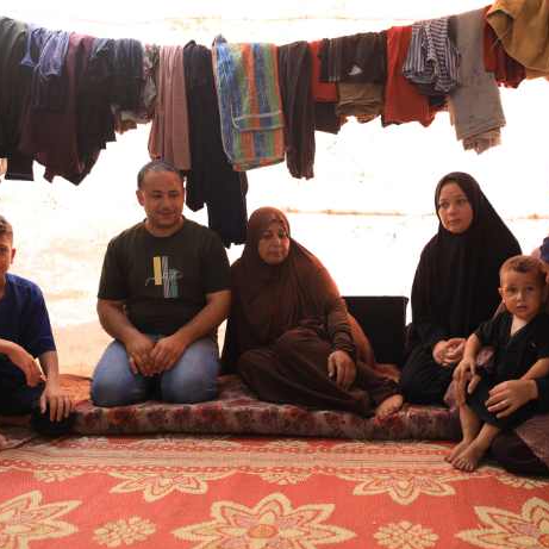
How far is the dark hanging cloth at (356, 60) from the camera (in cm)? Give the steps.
Opposite edges: (318, 54), (386, 54)
True size ≈ 36.3 cm
Apparent size = 386 − 318 = 68 px
Focal length ≈ 530 px
Depth = focal length × true size / apparent size = 530 × 36.3 / 68 = 282.9 cm
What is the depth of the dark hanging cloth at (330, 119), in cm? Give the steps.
Opposite edges: (315, 119), (347, 119)
True size ≈ 18.2 cm
Apparent size = 347 − 315 = 32 px
Depth = focal length × true size / apparent size = 530 × 18.2 / 32 = 301.4 cm
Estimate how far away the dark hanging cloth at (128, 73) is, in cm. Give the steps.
Opposite edges: (129, 38), (125, 109)
True size ≈ 38.6 cm
Apparent size = √((129 − 125)² + (109 − 38)²) = 71 px
Depth = focal length × true size / apparent size = 530 × 38.6 / 71 = 288.1 cm
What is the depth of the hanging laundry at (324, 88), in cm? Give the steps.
Opposite edges: (319, 40), (325, 101)
True size ≈ 33.9 cm
Apparent size = √((325 − 319)² + (101 − 40)²) = 61 px
Depth = focal length × true size / apparent size = 530 × 33.9 / 61 = 294.5 cm
